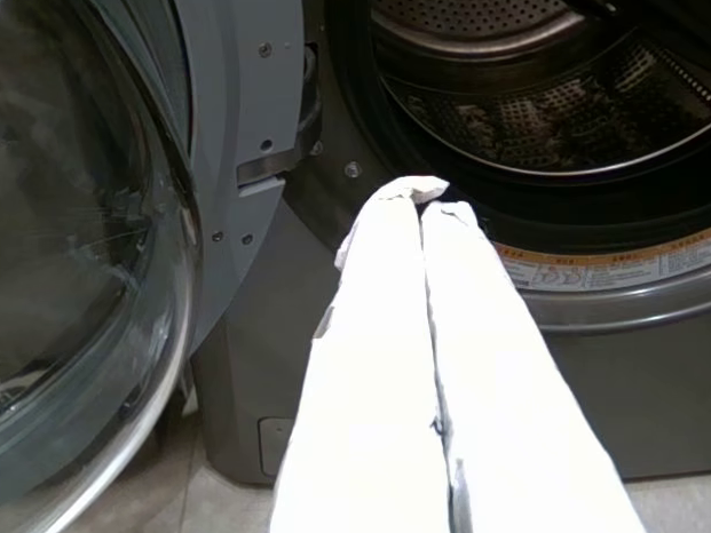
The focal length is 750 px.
Measured from the camera, pixel (574, 185) is 68 cm away.
Measured from the camera, pixel (679, 374) is 73 cm away.
Measured from the camera, pixel (599, 7) is 104 cm away.
Measured from the camera, pixel (136, 528) is 80 cm away.
Measured from the camera, pixel (498, 224) is 61 cm away.
